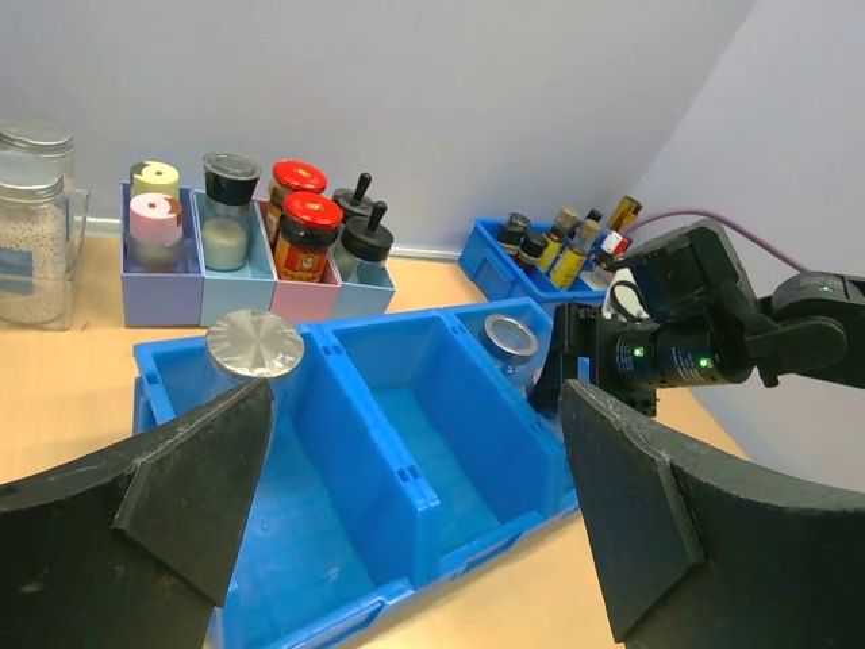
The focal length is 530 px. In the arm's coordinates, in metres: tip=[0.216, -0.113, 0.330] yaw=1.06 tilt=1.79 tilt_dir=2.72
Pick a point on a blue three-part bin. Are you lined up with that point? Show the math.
Blue three-part bin: at (412, 465)
Where the gripper would land, going straight down: below the image
Gap right in the image ≈ 0.070 m
Gap up in the image ≈ 0.149 m
Image right, in the arm's axes = (cos(yaw), sin(yaw)) = (cos(1.06), sin(1.06)) = (0.489, 0.872)
Image up, in the arm's axes = (-sin(yaw), cos(yaw)) = (-0.872, 0.489)
Move = gap right × image right + gap up × image up = 0.070 × (0.489, 0.872) + 0.149 × (-0.872, 0.489) = (-0.096, 0.134) m
Target = tip + move = (0.216, -0.113) + (-0.096, 0.134) = (0.120, 0.021) m
Distance to move = √((-0.096)² + 0.134²) = 0.165 m
Lined up (within 0.02 m)? 0.165 ≥ 0.02, so no
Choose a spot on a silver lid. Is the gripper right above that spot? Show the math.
Silver lid: at (253, 344)
Where the gripper would land, going straight down: below the image
Gap right in the image ≈ -0.067 m
Gap up in the image ≈ 0.181 m
Image right, in the arm's axes = (cos(yaw), sin(yaw)) = (cos(1.06), sin(1.06)) = (0.489, 0.872)
Image up, in the arm's axes = (-sin(yaw), cos(yaw)) = (-0.872, 0.489)
Move = gap right × image right + gap up × image up = -0.067 × (0.489, 0.872) + 0.181 × (-0.872, 0.489) = (-0.191, 0.030) m
Target = tip + move = (0.216, -0.113) + (-0.191, 0.030) = (0.025, -0.083) m
Distance to move = √((-0.191)² + 0.030²) = 0.193 m
Lined up (within 0.02 m)? 0.193 ≥ 0.02, so no
